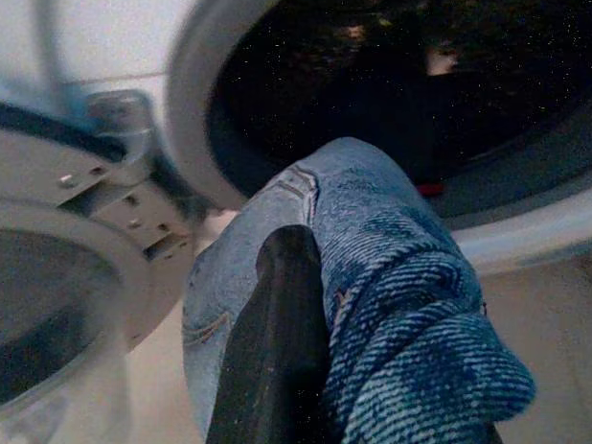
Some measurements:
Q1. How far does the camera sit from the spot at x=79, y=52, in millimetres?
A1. 188 millimetres

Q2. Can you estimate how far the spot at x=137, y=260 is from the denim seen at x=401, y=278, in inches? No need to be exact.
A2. 12 inches

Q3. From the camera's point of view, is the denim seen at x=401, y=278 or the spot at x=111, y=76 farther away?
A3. The spot at x=111, y=76

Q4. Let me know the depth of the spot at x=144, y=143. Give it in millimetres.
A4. 248 millimetres

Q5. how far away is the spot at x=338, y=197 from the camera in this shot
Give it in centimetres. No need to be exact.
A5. 10 centimetres

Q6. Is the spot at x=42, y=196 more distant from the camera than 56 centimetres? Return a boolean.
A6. False

